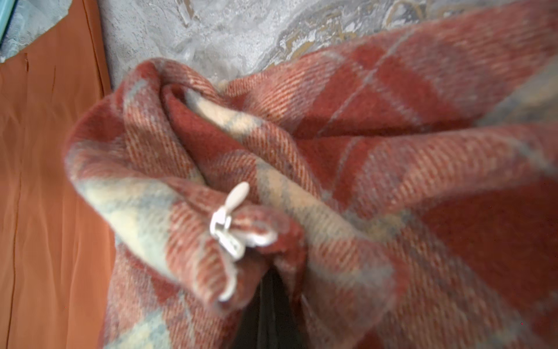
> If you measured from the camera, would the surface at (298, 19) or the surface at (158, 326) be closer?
surface at (158, 326)
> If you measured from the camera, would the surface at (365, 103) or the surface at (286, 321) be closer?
surface at (286, 321)
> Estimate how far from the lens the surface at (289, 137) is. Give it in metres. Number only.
0.094
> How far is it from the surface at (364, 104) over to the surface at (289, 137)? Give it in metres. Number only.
0.036
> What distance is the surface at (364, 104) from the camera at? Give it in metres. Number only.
0.089
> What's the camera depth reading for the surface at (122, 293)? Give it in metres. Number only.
0.098
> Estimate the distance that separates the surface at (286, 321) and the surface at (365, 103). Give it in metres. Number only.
0.087
